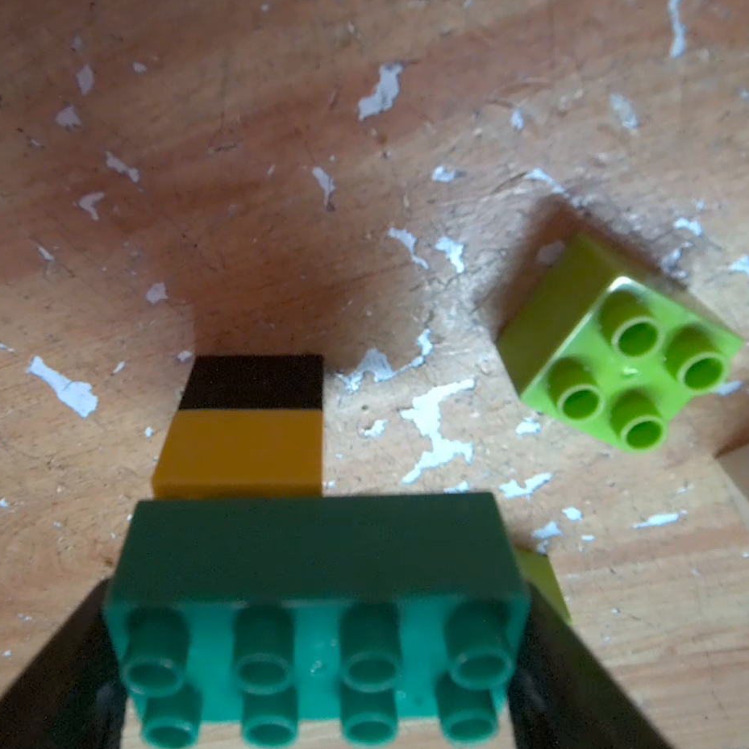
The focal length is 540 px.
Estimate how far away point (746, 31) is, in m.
0.10
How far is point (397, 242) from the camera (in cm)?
11.9
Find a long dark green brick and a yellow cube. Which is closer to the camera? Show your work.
Long dark green brick: pixel (310, 566), depth ≈ 8.5 cm
Yellow cube: pixel (239, 453), depth ≈ 10.6 cm
Compare the depths: 8.5 < 10.6
Closer to the camera: long dark green brick
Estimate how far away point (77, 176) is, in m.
0.11
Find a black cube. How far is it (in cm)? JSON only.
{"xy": [251, 383], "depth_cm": 12.4}
